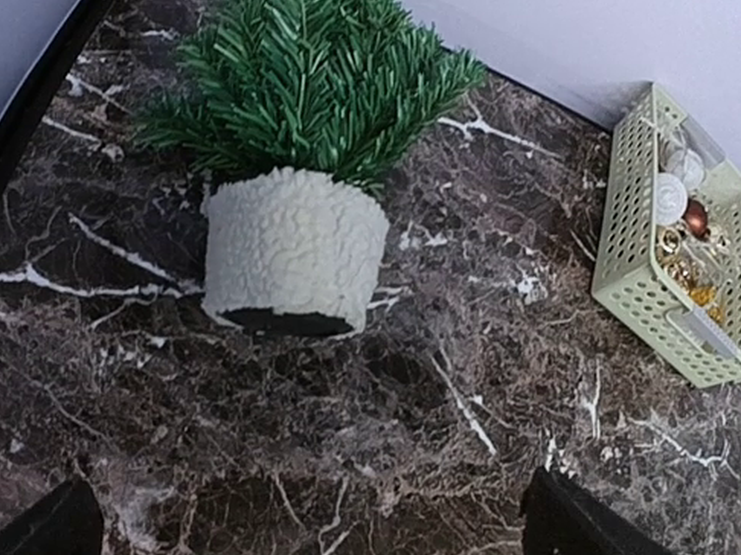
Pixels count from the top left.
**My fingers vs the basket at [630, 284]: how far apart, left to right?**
right: 27.3 cm

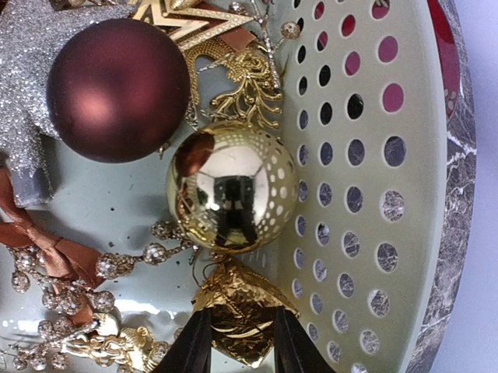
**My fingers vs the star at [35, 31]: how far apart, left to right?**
left: 8.6 cm

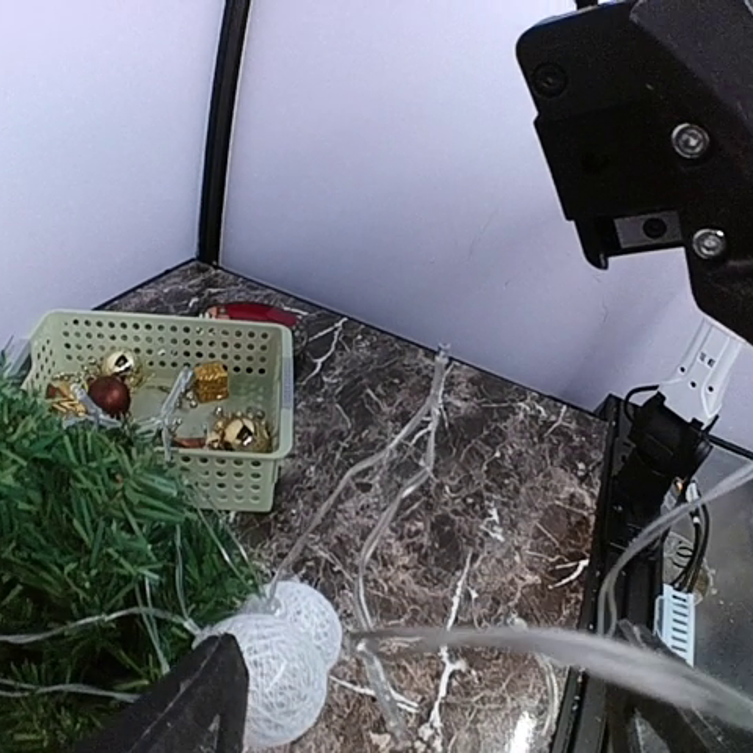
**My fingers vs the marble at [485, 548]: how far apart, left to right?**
right: 6.4 cm

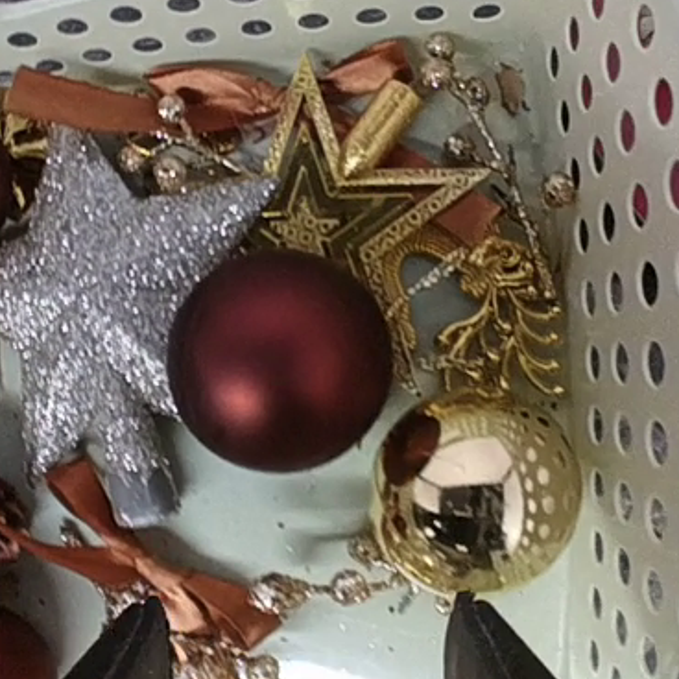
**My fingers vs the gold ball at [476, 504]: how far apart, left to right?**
right: 3.4 cm

